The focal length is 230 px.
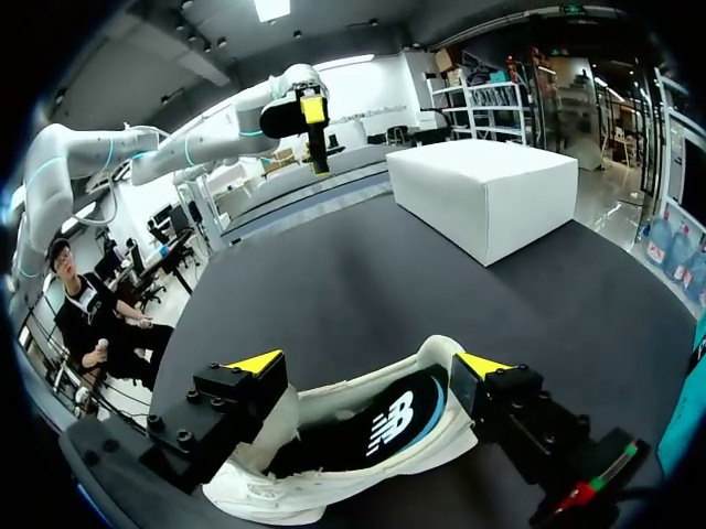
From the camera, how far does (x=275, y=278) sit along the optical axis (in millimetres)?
481

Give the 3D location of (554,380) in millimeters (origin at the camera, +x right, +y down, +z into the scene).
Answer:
(198, 117, 168)

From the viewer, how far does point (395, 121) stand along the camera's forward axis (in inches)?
142.92

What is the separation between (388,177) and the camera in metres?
1.067

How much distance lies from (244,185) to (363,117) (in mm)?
2393

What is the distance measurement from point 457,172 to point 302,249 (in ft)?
1.301

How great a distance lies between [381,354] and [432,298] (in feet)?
0.364

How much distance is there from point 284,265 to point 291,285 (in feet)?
0.335

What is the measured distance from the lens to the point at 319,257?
1.642ft

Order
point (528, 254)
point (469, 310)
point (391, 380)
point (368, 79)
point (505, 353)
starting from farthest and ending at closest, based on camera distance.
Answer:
point (368, 79)
point (528, 254)
point (469, 310)
point (505, 353)
point (391, 380)

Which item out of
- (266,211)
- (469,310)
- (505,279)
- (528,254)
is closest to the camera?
(469,310)

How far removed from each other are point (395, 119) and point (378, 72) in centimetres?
118.0

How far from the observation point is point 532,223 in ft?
1.052

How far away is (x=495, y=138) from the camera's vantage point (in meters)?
3.077

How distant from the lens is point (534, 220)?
12.59 inches

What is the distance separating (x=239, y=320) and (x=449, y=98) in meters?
5.087

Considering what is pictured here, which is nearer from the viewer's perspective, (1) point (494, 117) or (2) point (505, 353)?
(2) point (505, 353)

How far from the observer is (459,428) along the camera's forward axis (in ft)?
0.347

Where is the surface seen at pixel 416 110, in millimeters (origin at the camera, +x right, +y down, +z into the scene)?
(916, -3144, 3685)

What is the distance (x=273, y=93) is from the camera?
343mm

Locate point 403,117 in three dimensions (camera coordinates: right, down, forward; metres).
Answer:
(0.625, -2.865, 3.599)

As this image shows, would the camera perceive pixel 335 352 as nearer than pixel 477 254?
Yes

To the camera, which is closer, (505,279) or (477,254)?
(505,279)
